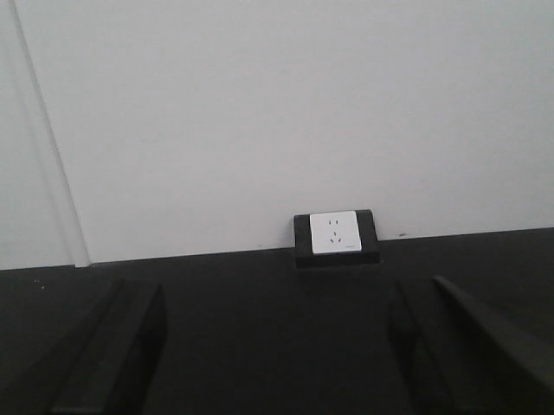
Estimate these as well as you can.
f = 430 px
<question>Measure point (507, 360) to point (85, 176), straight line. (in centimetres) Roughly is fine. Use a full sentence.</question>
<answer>The direct distance between point (507, 360) and point (85, 176) works out to 86 centimetres.</answer>
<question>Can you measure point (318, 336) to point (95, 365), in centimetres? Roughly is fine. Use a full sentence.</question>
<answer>The distance from point (318, 336) to point (95, 365) is 54 centimetres.</answer>
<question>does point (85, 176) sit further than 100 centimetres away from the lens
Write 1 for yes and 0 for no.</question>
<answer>0</answer>
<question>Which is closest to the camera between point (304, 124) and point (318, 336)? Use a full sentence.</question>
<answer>Measured from the camera, the closer of point (304, 124) and point (318, 336) is point (318, 336).</answer>
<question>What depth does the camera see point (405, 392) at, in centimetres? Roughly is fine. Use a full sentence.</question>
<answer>Looking through the camera, point (405, 392) is about 48 centimetres away.</answer>
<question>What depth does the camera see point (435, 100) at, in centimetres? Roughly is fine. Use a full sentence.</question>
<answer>Point (435, 100) appears at a camera distance of 74 centimetres.</answer>
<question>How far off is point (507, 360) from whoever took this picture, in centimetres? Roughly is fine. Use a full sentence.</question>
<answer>By my estimate, point (507, 360) is 7 centimetres from the camera.</answer>
